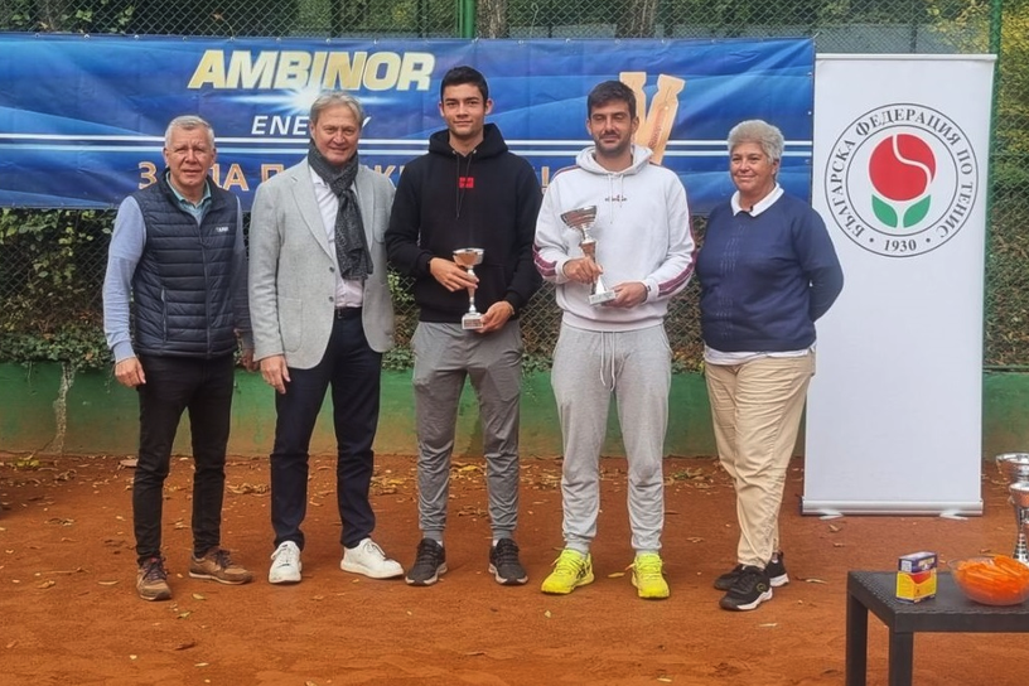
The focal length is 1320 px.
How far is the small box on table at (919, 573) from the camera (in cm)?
370.9
